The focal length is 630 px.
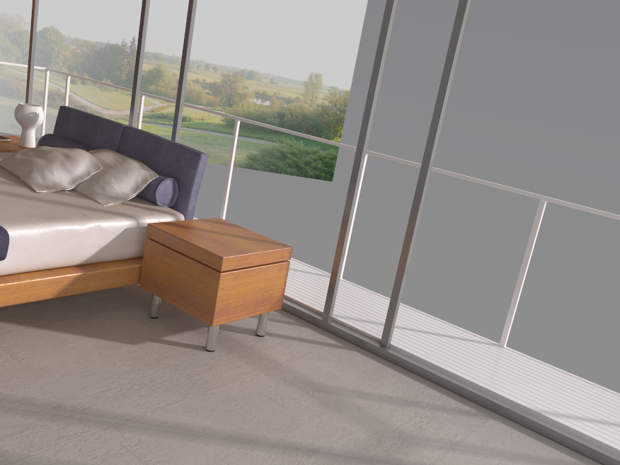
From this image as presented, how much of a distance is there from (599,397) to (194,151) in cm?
284

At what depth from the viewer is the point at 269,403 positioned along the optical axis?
2988 mm

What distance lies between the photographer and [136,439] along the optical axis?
2518mm

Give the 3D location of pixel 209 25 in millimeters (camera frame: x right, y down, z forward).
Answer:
(-3662, -7523, 22794)

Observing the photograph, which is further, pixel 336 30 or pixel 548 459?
pixel 336 30

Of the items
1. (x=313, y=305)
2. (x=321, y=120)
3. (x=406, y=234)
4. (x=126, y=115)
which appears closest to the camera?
(x=406, y=234)

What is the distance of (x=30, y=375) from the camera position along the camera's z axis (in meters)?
2.83

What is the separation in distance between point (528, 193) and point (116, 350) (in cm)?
259

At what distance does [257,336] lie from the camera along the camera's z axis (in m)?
3.71

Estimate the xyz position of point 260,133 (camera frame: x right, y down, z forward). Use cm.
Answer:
(-190, -382, 2424)

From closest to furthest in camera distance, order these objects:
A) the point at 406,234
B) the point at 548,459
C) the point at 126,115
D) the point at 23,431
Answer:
1. the point at 23,431
2. the point at 548,459
3. the point at 406,234
4. the point at 126,115

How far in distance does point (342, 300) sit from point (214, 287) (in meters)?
1.36

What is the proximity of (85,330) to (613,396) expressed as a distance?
3.01 metres

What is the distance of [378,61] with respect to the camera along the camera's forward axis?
3.60m

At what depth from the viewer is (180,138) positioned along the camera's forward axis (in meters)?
23.7

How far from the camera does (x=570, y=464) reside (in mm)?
2968

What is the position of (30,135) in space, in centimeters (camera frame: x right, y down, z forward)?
(-226, -78, 505)

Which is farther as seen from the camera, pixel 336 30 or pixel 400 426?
pixel 336 30

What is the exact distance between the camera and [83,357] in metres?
3.09

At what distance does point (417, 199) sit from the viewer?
355 centimetres

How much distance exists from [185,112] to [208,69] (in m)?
1.80

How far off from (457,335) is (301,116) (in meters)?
20.9

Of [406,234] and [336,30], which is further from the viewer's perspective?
[336,30]
